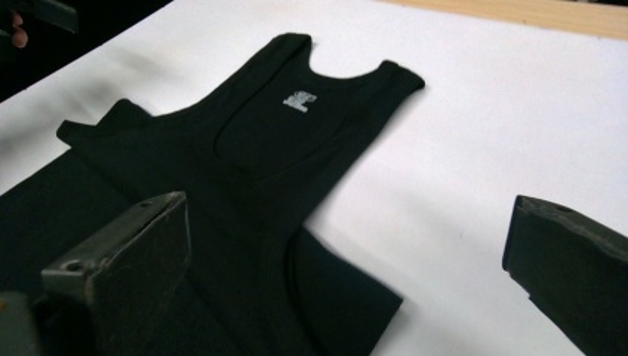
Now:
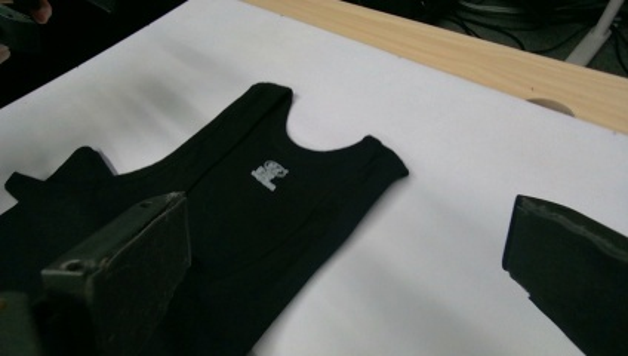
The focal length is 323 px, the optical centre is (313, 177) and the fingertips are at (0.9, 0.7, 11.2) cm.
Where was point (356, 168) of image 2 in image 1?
[377, 87]
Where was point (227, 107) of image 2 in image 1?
[252, 56]
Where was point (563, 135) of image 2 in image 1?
[553, 44]
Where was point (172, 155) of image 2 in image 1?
[207, 97]
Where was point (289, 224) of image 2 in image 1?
[324, 133]
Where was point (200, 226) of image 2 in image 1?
[243, 144]
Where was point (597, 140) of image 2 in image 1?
[584, 45]
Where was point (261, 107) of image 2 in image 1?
[284, 52]
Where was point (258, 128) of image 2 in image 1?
[284, 68]
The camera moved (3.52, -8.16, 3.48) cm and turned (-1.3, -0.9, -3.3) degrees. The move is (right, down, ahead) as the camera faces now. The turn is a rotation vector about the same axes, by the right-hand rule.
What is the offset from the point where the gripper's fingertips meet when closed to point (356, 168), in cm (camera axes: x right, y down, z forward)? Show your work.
In image 1: (377, 87)
Lens distortion: small
Without the rotation = (377, 87) rotated by (1.3, 0.9, 3.3) degrees = (388, 83)
Shift in y = 83 − 168 = -85 px
Pixels from centre = 83 − 177 = -94 px
Depth = (focal length × move down − pixels from centre × move ahead) ÷ shift = (323 × (-8.16) − (-94) × 3.48) ÷ (-85) = (-2635.68 − (-327.12)) ÷ (-85) = -2308.56 ÷ (-85) = 27.2 cm
Right of the camera = (x − centre x) × depth ÷ focal length = (356 − 313) × 27.2 ÷ 323 = 3.6 cm
Down from the camera = (y − centre y) × depth ÷ focal length = (168 − 177) × 27.2 ÷ 323 = -0.8 cm
From the fingertips = (right, down, depth) − fingertips = (3.6, -0.8, 27.2) − (0.9, 0.7, 11.2) = (2.7, -1.5, 16.0) cm
Is that point where the fingertips would close? no
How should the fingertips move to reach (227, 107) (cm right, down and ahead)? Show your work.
In image 1: (252, 56)
Lens distortion: small
Without the rotation = (252, 56) rotated by (1.3, 0.9, 3.3) degrees = (264, 45)
Shift in y = 45 − 107 = -62 px
Pixels from centre = 45 − 177 = -132 px
Depth = (focal length × move down − pixels from centre × move ahead) ÷ shift = (323 × (-8.16) − (-132) × 3.48) ÷ (-62) = (-2635.68 − (-459.36)) ÷ (-62) = -2176.32 ÷ (-62) = 35.1 cm
Right of the camera = (x − centre x) × depth ÷ focal length = (227 − 313) × 35.1 ÷ 323 = -9.3 cm
Down from the camera = (y − centre y) × depth ÷ focal length = (107 − 177) × 35.1 ÷ 323 = -7.6 cm
From the fingertips = (right, down, depth) − fingertips = (-9.3, -7.6, 35.1) − (0.9, 0.7, 11.2) = (-10.2, -8.3, 23.9) cm
Is that point where the fingertips would close? no
